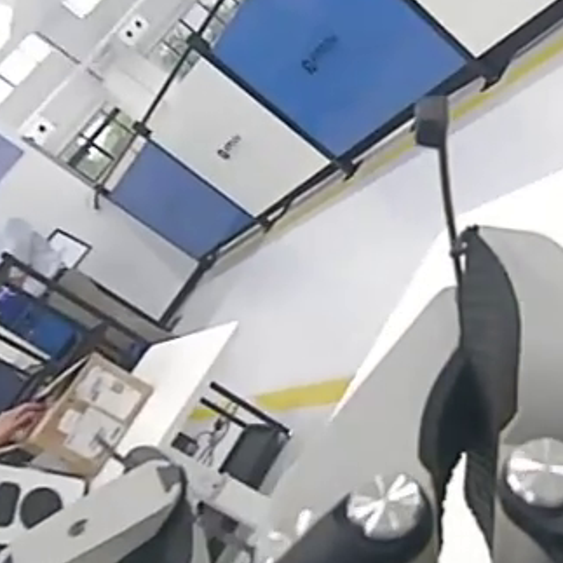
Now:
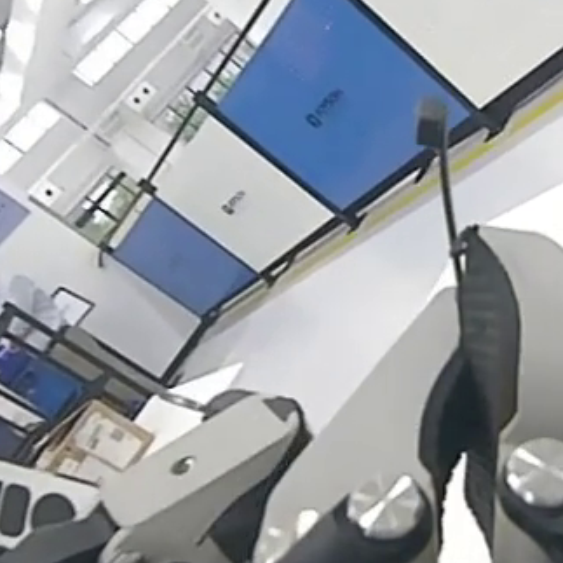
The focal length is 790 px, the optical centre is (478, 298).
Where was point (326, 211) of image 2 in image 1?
[322, 158]
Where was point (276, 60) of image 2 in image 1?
[271, 1]
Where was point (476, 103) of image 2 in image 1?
[473, 52]
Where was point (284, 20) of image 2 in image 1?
out of view
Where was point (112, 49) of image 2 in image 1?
out of view
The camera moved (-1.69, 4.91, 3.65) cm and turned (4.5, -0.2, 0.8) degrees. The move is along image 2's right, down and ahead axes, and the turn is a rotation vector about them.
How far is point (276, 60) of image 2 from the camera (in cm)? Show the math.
Same point in image 1: (271, 1)
Lens distortion: small
With the camera's turn undone = (271, 1) rotated by (-4.5, 0.2, -0.8) degrees = (276, 73)
Disparity in y = 73 - 60 = 13 px
Pixels from centre = 73 - 298 = -225 px
Depth = (focal length · move down - pixels from centre · move ahead) / disparity = (790 · 4.91 - (-225) · 3.65) / 13 = (3878.9 - (-821.25)) / 13 = 4700.15 / 13 = 361.5 cm
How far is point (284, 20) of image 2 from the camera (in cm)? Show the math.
Same point in image 1: out of view, so can't triangulate
Estimated depth ≈ 335.4 cm
